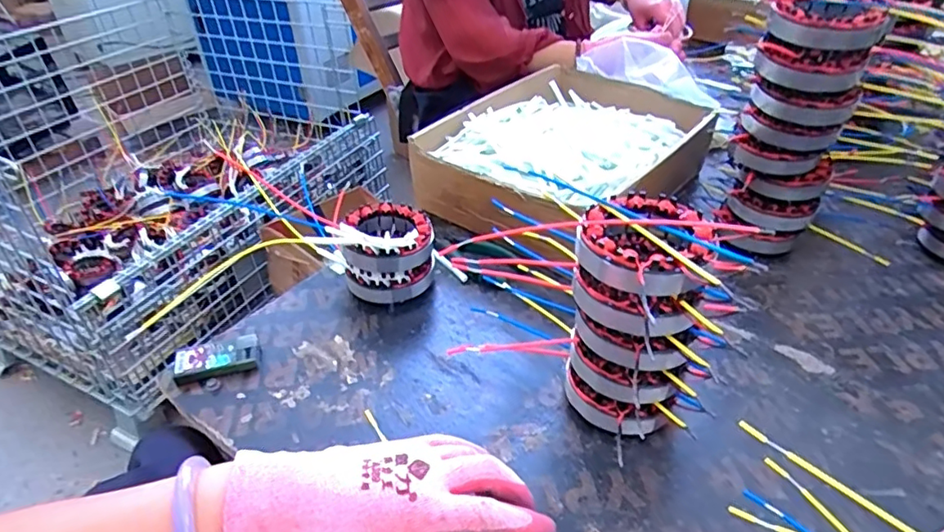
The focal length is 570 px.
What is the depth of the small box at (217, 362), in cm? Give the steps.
Opposite edges: (173, 369), (261, 350)
True size ≈ 7.8 cm
Apparent size = √((261 - 173)² + (369 - 350)²) = 90 px
Distance = focal length · true size / apparent size = 570 · 7.8 / 90 = 49.4 cm
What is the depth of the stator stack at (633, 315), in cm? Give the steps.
Opposite edges: (657, 195), (640, 437)
True size ≈ 17.4 cm
Apparent size = √((657 - 640)² + (437 - 195)²) = 243 px
Distance = focal length · true size / apparent size = 570 · 17.4 / 243 = 40.8 cm
